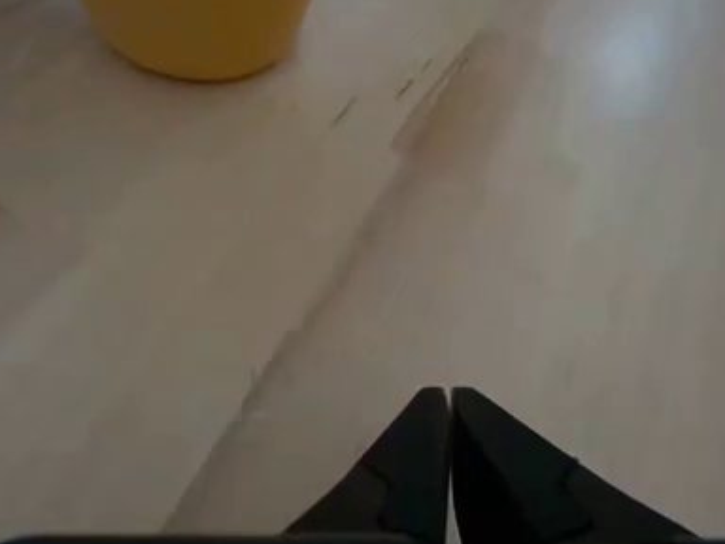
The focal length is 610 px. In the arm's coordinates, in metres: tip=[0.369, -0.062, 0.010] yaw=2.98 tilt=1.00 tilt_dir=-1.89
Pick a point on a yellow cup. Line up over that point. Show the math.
Yellow cup: at (201, 23)
Going straight down, the gripper lands at: (429, 455)
Offset right in the picture ≈ -0.061 m
Offset up in the picture ≈ 0.097 m
Picture right, in the arm's axes = (cos(yaw), sin(yaw)) = (cos(2.98), sin(2.98)) = (-0.987, 0.161)
Picture up, in the arm's axes = (-sin(yaw), cos(yaw)) = (-0.161, -0.987)
Move = offset right × picture right + offset up × picture up = -0.061 × (-0.987, 0.161) + 0.097 × (-0.161, -0.987) = (0.045, -0.106) m
New position = tip + move = (0.369, -0.062) + (0.045, -0.106) = (0.414, -0.168) m
Length of the move = √(0.045² + (-0.106)²) = 0.115 m
Lined up before moving (within 0.02 m)? 0.115 ≥ 0.02, so no
